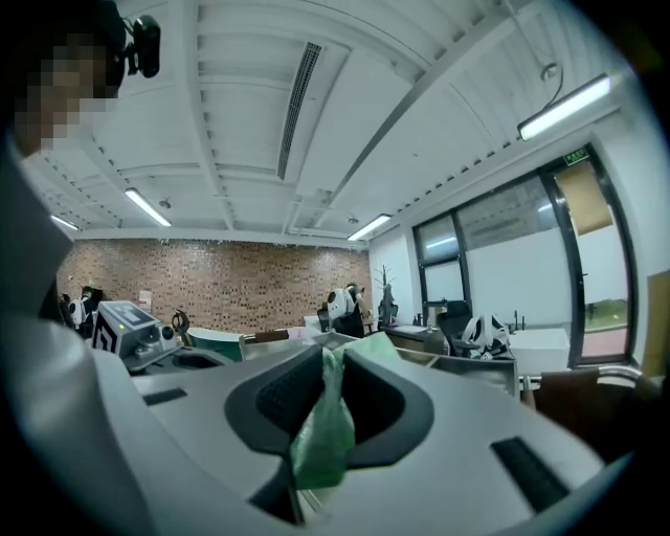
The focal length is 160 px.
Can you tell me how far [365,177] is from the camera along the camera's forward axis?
2212 millimetres

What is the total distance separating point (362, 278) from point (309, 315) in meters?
1.779

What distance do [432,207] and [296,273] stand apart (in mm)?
3354

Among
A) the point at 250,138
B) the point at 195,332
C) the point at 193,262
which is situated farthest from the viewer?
the point at 193,262

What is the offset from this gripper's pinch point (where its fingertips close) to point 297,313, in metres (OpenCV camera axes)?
(-0.889, 1.031, 3.643)

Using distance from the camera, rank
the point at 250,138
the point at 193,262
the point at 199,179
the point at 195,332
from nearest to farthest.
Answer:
the point at 250,138, the point at 199,179, the point at 195,332, the point at 193,262

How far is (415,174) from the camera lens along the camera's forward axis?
6.901ft

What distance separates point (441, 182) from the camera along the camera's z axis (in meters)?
2.230

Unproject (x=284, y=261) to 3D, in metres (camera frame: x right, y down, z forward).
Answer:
(-1.235, -0.197, 3.795)

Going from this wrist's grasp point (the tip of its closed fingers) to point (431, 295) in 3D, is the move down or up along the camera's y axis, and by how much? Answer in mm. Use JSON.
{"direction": "down", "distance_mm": 488}

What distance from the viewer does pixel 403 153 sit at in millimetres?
1727

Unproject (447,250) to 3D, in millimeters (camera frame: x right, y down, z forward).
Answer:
(2146, -352, 2638)

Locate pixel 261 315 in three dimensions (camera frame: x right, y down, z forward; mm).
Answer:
(-1723, 1092, 3465)

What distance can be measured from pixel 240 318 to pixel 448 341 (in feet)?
12.841

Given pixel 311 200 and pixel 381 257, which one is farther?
pixel 381 257

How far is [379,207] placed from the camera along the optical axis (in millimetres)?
3098

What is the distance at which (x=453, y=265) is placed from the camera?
251.7 cm

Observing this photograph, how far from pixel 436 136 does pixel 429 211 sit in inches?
63.69

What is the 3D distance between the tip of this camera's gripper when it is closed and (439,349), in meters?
2.237

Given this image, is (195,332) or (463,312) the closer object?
(463,312)

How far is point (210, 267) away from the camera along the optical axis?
10.502ft

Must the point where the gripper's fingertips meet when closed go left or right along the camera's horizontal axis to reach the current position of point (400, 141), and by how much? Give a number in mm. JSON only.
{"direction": "right", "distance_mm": 811}

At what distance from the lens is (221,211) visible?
8.478 feet

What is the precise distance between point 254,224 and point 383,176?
304.1 cm

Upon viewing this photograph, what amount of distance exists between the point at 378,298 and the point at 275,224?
126.22 inches

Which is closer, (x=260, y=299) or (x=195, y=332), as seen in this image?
(x=195, y=332)

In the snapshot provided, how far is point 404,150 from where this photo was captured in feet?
5.493
